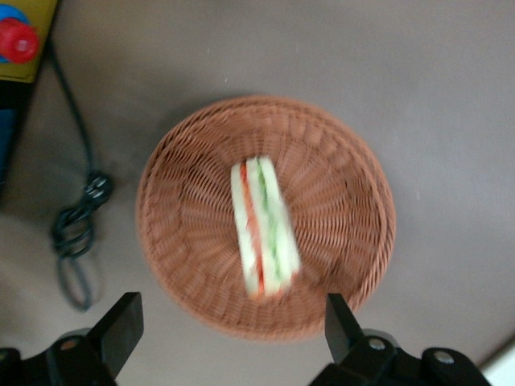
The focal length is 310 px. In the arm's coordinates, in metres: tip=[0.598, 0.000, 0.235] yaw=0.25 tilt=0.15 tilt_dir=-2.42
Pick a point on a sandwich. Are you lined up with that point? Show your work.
Sandwich: pixel (263, 227)
Going straight down, the gripper lands at: (267, 212)
Error right in the picture ≈ -0.003 m
Error up in the picture ≈ -0.014 m
Picture right, in the arm's axes = (cos(yaw), sin(yaw)) = (cos(0.25), sin(0.25)) = (0.969, 0.247)
Picture up, in the arm's axes = (-sin(yaw), cos(yaw)) = (-0.247, 0.969)
Move = error right · picture right + error up · picture up = -0.003 · (0.969, 0.247) + (-0.014) · (-0.247, 0.969) = (0.001, -0.014) m
Goal = tip + move = (0.598, 0.000) + (0.001, -0.014) = (0.599, -0.014) m
Distance to move = √(0.001² + (-0.014)²) = 0.014 m
Lined up (within 0.02 m)? 0.014 < 0.02, so yes
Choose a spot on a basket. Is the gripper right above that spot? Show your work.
Basket: pixel (181, 153)
Going straight down, the gripper lands at: (267, 212)
Error right in the picture ≈ -0.104 m
Error up in the picture ≈ 0.054 m
Picture right, in the arm's axes = (cos(yaw), sin(yaw)) = (cos(0.25), sin(0.25)) = (0.969, 0.247)
Picture up, in the arm's axes = (-sin(yaw), cos(yaw)) = (-0.247, 0.969)
Move = error right · picture right + error up · picture up = -0.104 · (0.969, 0.247) + 0.054 · (-0.247, 0.969) = (-0.114, 0.027) m
Goal = tip + move = (0.598, 0.000) + (-0.114, 0.027) = (0.484, 0.027) m
Distance to move = √((-0.114)² + 0.027²) = 0.117 m
Lined up (within 0.02 m)? 0.117 ≥ 0.02, so no
